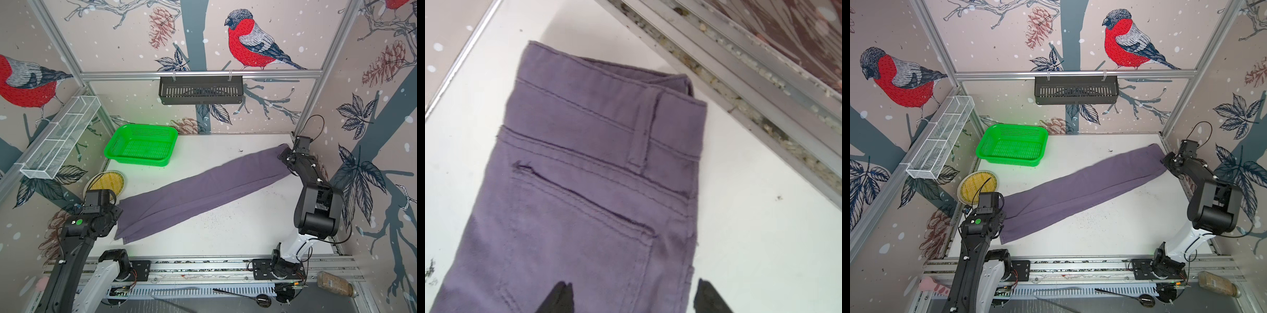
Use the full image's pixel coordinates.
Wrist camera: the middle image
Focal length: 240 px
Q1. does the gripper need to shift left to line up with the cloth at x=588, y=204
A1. yes

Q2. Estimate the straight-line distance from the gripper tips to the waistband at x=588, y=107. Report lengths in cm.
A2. Something like 12.4 centimeters.

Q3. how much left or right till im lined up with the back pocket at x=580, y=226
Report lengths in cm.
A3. My estimate is 4.0 centimeters to the left.

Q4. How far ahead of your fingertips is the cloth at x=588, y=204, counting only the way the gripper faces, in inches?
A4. The cloth at x=588, y=204: 3.3 inches.

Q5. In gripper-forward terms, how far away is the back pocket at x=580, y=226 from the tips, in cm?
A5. 7.8 centimeters in the pointing direction.

